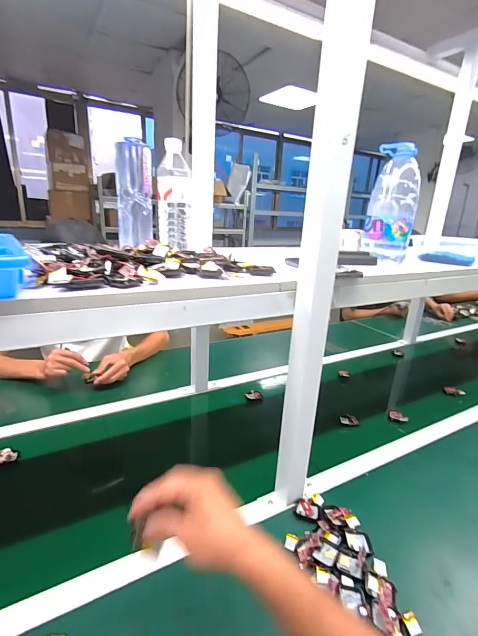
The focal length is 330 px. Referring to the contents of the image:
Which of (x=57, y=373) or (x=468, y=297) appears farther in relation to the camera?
(x=468, y=297)

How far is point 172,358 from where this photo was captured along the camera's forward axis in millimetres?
1208

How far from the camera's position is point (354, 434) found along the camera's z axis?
0.882 m

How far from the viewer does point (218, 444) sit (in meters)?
0.982

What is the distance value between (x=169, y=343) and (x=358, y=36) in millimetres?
1023

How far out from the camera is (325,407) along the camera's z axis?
3.614ft

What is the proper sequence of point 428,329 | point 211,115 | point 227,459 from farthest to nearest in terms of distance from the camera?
point 428,329
point 227,459
point 211,115

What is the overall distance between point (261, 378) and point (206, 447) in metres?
0.268

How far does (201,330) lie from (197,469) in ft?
1.757

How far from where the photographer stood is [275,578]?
0.314 metres

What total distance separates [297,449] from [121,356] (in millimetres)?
635

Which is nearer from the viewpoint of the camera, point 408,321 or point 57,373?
point 57,373

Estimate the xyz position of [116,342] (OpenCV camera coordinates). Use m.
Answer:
(-0.457, 0.091, 1.244)

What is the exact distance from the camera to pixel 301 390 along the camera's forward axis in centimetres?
53.4

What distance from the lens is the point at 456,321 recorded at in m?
1.548

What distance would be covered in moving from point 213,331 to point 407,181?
7.099 ft

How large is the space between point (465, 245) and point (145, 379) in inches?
46.71

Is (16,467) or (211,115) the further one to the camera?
(16,467)

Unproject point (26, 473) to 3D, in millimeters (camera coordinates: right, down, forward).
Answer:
(-613, 448, 960)

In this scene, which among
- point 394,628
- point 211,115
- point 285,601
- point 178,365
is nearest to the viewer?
point 285,601

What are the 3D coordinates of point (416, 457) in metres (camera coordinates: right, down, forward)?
(0.393, 0.308, 0.737)

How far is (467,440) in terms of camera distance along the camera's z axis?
753 mm

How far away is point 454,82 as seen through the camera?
1071 millimetres
